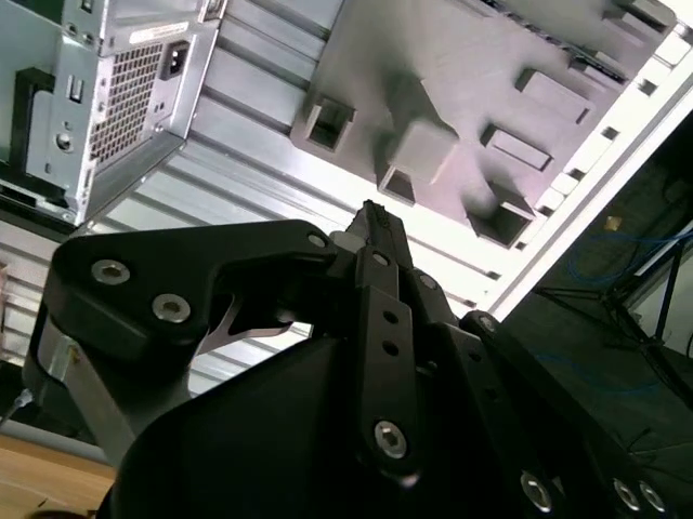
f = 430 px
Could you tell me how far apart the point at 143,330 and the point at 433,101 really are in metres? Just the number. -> 0.311
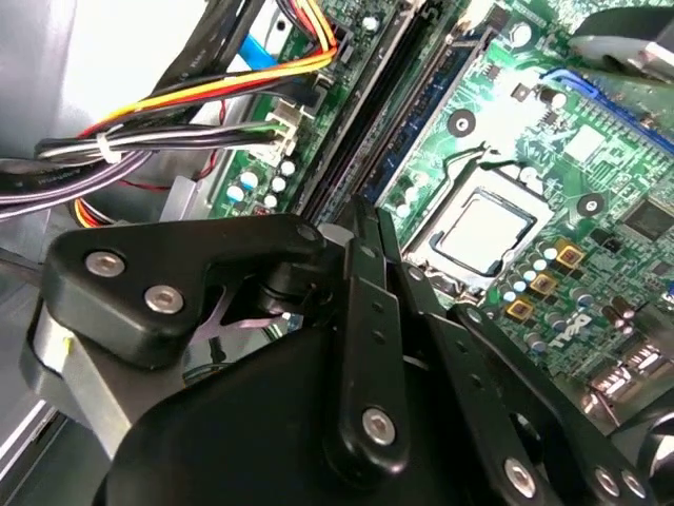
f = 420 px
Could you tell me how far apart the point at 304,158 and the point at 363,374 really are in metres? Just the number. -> 0.125
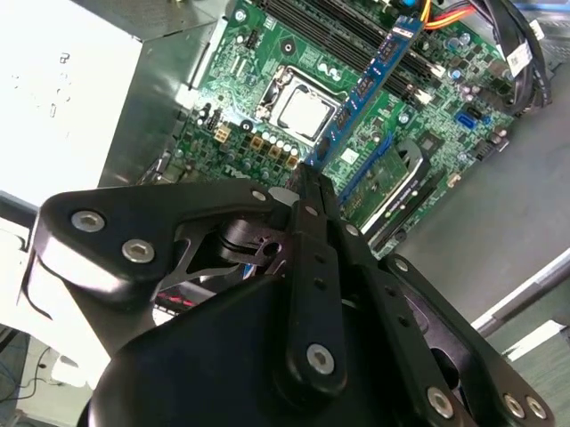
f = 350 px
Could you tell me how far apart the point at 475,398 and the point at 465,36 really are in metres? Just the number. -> 0.269
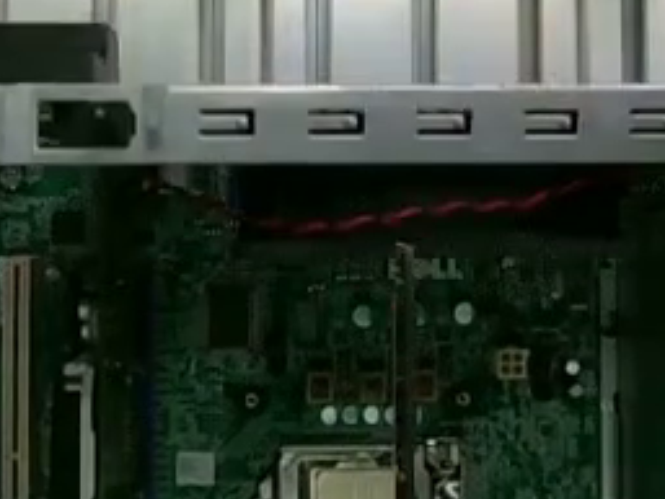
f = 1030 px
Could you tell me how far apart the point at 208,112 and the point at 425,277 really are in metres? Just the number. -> 0.175
